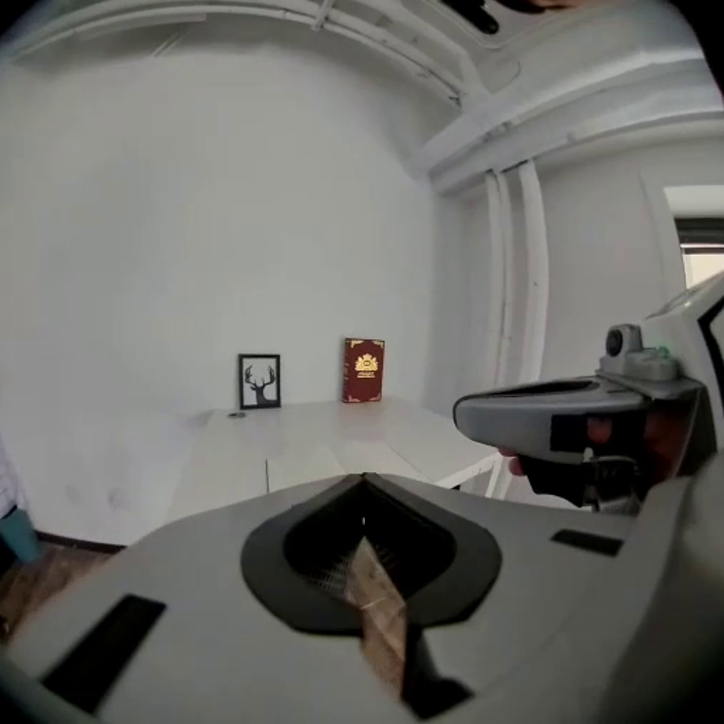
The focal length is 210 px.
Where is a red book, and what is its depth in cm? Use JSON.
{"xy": [364, 355], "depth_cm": 88.6}
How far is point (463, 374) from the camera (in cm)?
119.4
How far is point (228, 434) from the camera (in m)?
0.514
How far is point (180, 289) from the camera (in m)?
0.579
